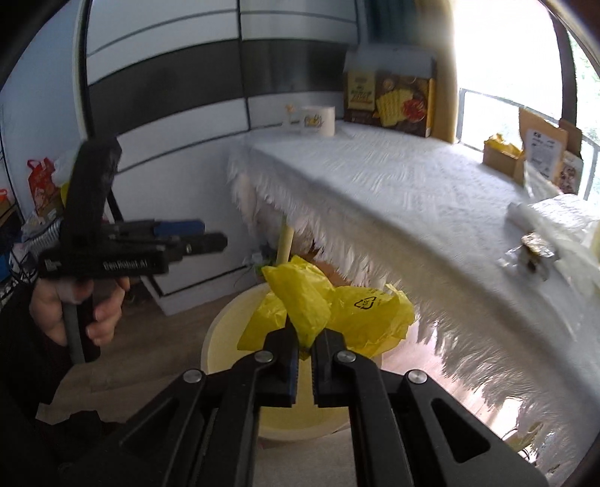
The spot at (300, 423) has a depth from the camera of 8.6 in.
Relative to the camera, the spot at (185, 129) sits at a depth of 24.5 in.
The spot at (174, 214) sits 30.1 in from the camera.
